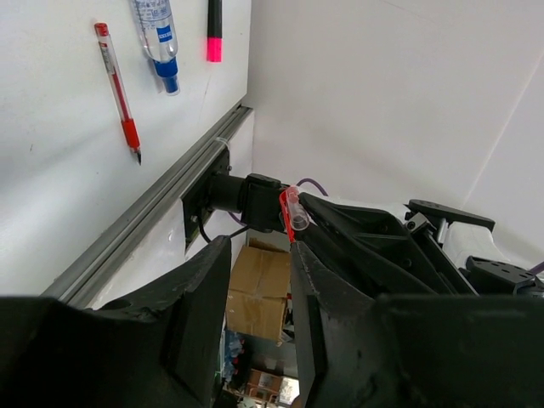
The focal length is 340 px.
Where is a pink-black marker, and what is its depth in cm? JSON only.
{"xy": [214, 30], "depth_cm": 45.9}
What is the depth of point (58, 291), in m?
0.282
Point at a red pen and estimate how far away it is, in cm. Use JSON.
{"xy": [117, 89], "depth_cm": 29.3}
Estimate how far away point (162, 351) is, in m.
0.062
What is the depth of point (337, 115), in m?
0.758
